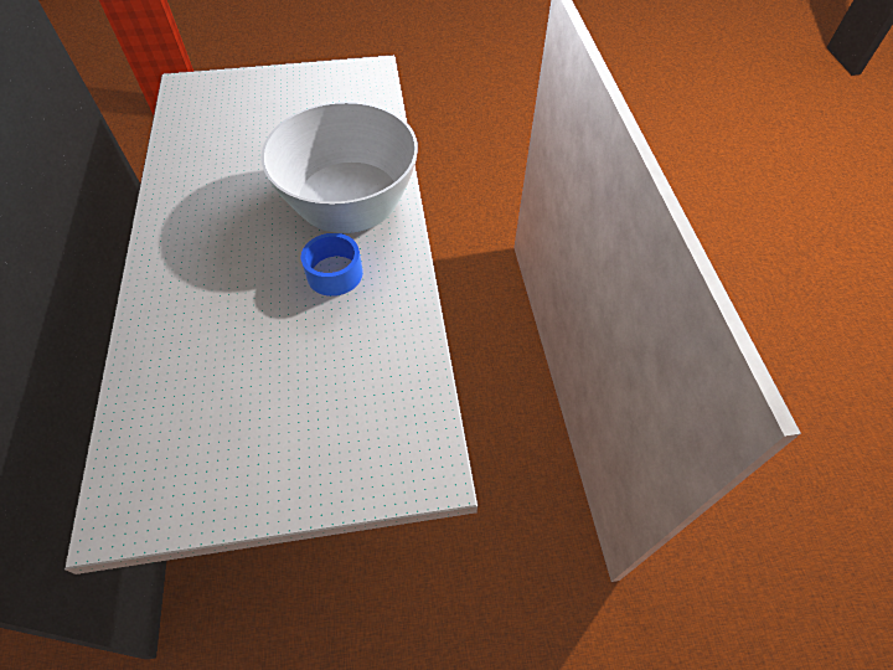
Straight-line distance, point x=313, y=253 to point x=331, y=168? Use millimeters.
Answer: roughly 235 mm
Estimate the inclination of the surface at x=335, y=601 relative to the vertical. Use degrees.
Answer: roughly 90 deg
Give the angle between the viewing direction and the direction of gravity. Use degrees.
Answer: roughly 34 deg
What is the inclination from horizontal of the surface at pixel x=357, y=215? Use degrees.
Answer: roughly 71 deg
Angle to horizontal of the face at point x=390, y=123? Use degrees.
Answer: roughly 76 deg
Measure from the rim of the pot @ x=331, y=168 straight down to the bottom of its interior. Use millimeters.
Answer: roughly 101 mm
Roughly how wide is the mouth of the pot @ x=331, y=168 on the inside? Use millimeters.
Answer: roughly 248 mm
